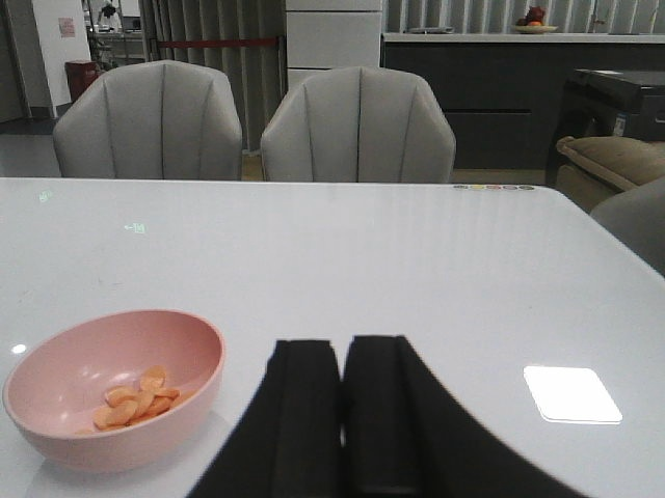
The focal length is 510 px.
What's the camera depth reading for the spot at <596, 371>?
16.9in

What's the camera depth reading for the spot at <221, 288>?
22.0in

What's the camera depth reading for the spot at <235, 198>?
33.1in

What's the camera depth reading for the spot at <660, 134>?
62.9in

